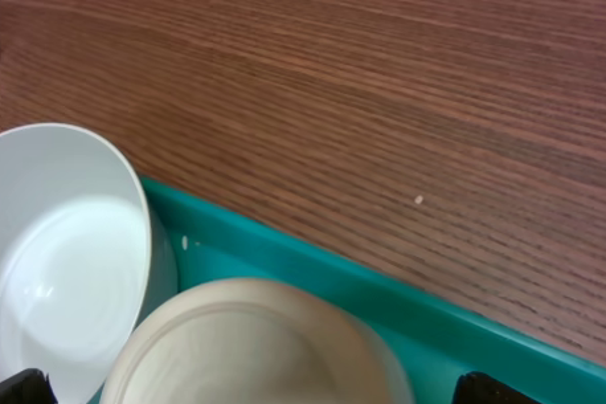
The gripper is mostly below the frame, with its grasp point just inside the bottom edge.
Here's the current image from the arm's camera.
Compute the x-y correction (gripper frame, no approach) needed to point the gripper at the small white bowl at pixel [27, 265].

4.1 in left, 0.9 in down

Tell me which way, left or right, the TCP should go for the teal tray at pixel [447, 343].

right

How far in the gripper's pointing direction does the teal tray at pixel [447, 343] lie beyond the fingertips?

1.7 in

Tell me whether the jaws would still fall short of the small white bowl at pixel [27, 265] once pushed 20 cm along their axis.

no

